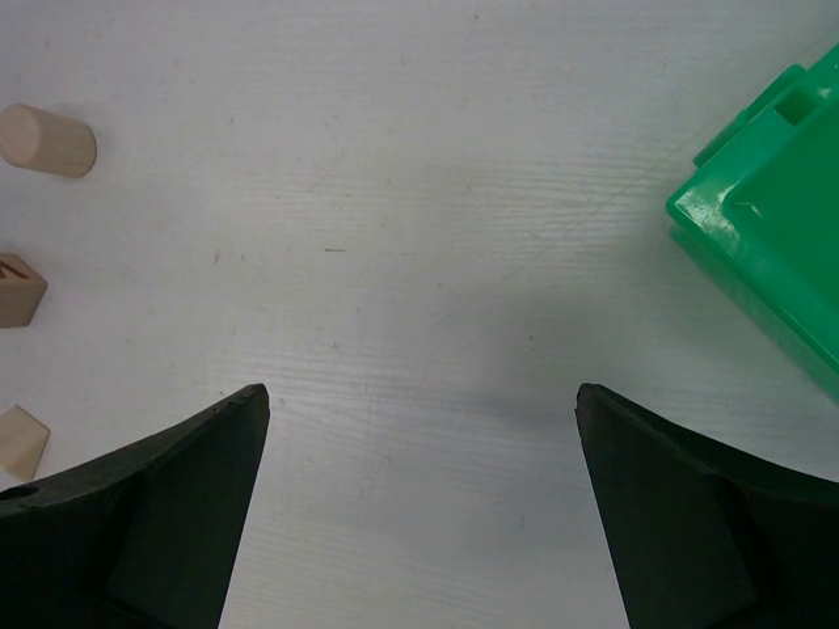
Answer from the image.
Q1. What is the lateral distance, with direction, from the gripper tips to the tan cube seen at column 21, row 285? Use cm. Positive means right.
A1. -21.7

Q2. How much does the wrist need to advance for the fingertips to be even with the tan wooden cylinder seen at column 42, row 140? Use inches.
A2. 5.6

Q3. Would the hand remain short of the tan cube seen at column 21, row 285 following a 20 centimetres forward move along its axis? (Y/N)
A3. N

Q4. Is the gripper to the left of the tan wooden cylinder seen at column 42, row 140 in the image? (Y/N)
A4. N

